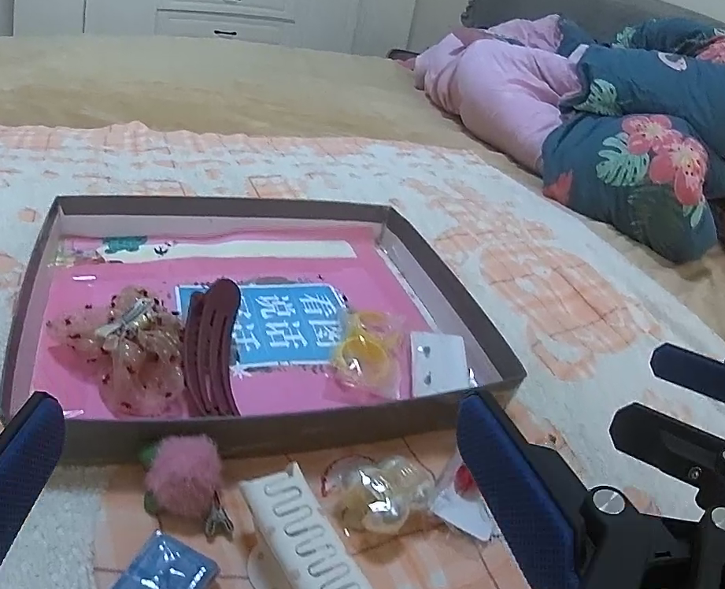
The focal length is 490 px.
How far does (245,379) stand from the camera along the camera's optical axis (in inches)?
11.15

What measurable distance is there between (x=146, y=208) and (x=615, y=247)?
63.4 centimetres

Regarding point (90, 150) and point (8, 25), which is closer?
point (90, 150)

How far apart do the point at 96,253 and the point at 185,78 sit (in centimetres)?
71.1

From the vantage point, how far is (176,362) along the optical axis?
254mm

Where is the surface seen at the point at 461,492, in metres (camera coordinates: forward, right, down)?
(0.247, 0.058, 0.107)

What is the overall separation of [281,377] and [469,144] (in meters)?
0.80

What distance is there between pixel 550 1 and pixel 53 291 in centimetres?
205.3

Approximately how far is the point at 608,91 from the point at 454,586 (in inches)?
33.09

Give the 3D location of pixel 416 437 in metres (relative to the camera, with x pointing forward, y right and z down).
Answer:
(0.286, 0.035, 0.086)

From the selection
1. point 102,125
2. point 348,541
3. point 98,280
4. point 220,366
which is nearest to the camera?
point 348,541

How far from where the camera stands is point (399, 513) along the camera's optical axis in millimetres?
209

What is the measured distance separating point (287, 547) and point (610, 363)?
346 mm

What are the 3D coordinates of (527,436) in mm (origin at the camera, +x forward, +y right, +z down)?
(307, 114, 95)

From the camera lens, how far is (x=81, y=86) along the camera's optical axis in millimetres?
713

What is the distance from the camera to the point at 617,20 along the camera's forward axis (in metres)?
1.39

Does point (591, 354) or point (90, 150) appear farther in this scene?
point (90, 150)

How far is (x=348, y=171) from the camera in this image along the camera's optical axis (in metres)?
0.60

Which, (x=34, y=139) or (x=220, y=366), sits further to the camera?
(x=34, y=139)

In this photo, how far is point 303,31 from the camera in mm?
2518

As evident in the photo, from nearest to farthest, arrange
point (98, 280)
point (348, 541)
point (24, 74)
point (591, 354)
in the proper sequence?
point (348, 541) < point (98, 280) < point (591, 354) < point (24, 74)

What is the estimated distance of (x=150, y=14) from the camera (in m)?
2.08

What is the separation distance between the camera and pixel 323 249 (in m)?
0.43
